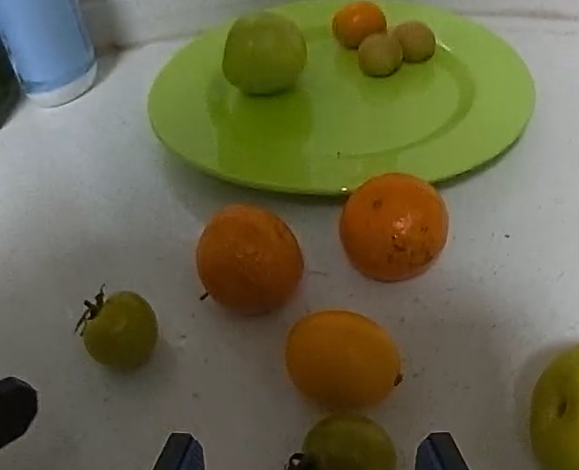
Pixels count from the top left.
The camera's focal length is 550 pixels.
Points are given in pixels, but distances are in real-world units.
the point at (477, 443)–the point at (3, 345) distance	20.1 cm
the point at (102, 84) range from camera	37.7 cm
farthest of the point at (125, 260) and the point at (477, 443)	the point at (125, 260)
